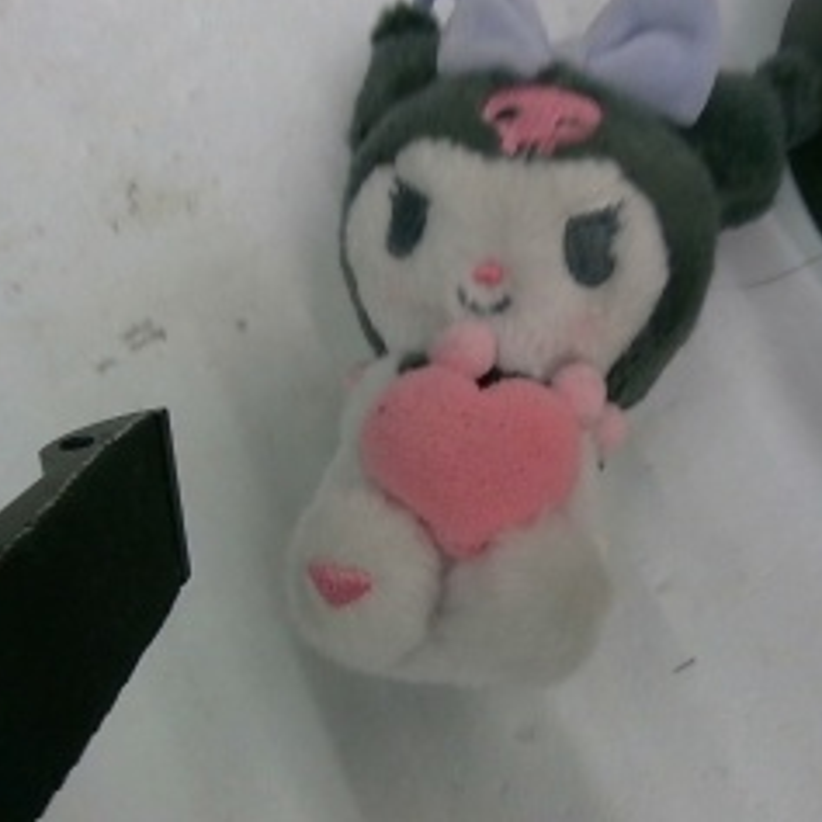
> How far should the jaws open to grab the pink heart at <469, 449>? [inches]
About 1.0 inches
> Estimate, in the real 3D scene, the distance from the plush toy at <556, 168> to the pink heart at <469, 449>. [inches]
About 1.8 inches
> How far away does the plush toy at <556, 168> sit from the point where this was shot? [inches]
About 4.4 inches
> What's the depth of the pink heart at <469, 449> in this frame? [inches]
About 3.9 inches
